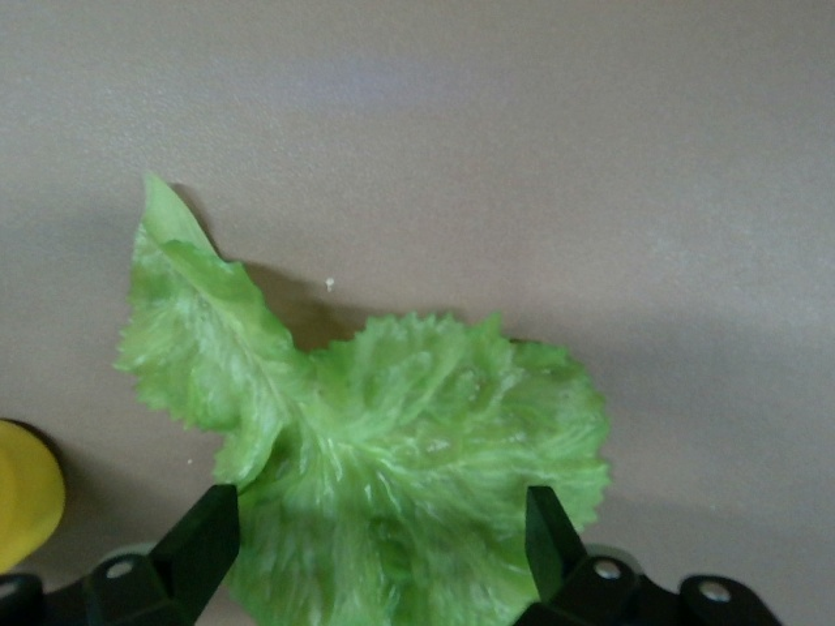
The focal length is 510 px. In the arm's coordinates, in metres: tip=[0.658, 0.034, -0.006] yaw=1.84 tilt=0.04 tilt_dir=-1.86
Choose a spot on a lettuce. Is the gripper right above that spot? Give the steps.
Lettuce: at (381, 453)
Going straight down, the gripper lands at: (387, 498)
Gap right in the image ≈ 0.000 m
Gap up in the image ≈ 0.021 m
Image right, in the arm's axes = (cos(yaw), sin(yaw)) = (cos(1.84), sin(1.84)) = (-0.266, 0.964)
Image up, in the arm's axes = (-sin(yaw), cos(yaw)) = (-0.964, -0.266)
Move = gap right × image right + gap up × image up = 0.000 × (-0.266, 0.964) + 0.021 × (-0.964, -0.266) = (-0.020, -0.006) m
Goal = tip + move = (0.658, 0.034) + (-0.020, -0.006) = (0.638, 0.028) m
Length of the move = √((-0.020)² + (-0.006)²) = 0.021 m
Lined up (within 0.02 m)? 0.021 ≥ 0.02, so no
